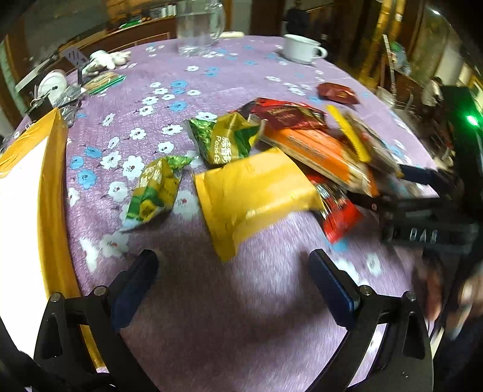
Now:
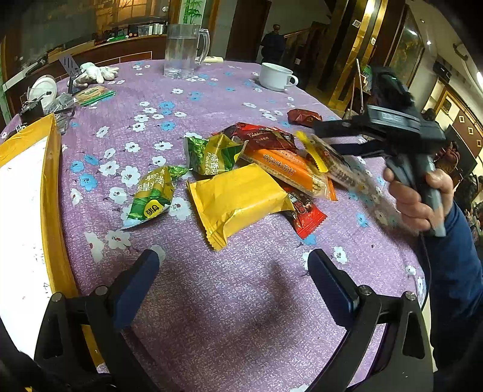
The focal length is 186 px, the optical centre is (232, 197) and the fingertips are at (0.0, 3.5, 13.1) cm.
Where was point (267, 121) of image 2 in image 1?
[293, 96]
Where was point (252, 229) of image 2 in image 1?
[271, 230]
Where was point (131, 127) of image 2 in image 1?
[138, 111]
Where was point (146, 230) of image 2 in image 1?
[146, 231]
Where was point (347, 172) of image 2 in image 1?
[388, 158]
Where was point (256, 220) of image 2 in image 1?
[277, 220]
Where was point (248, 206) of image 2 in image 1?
[264, 206]
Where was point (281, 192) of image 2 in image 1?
[308, 187]
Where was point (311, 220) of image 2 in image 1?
[345, 221]
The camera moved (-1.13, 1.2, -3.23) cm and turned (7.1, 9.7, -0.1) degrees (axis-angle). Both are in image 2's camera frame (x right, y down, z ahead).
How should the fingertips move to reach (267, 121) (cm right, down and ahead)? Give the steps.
Match in image 1: (293, 96)
Lens distortion: too large to triangulate
Depth by eye: about 29.6 cm
Right of the camera: about 5.9 cm
Down from the camera: about -13.1 cm
Offset = (right, down, depth) - fingertips = (5.9, -13.1, 29.6) - (0.0, 3.5, 13.1) = (5.9, -16.6, 16.5) cm
Between the fingers? no
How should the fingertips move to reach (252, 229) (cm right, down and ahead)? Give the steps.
Match in image 1: (271, 230)
Lens distortion: small
With the camera's turn undone = (271, 230) rotated by (-7.1, -9.7, 0.1) degrees = (240, 254)
Parallax in y = 254 - 229 = 25 px
Pixels from centre = 254 - 197 = 57 px
Depth = (focal length * move down - pixels from centre * move ahead) / parallax = (186 * 1.2 - 57 * (-3.23)) / 25 = (223.2 - (-184.11)) / 25 = 407.31 / 25 = 16.3 cm
Right of the camera = (x - centre x) * depth / focal length = (252 - 232) * 16.3 / 186 = 1.8 cm
Down from the camera = (y - centre y) * depth / focal length = (229 - 197) * 16.3 / 186 = 2.8 cm
Offset = (right, down, depth) - fingertips = (1.8, 2.8, 16.3) - (0.0, 3.5, 13.1) = (1.8, -0.7, 3.2) cm
Between the fingers? no
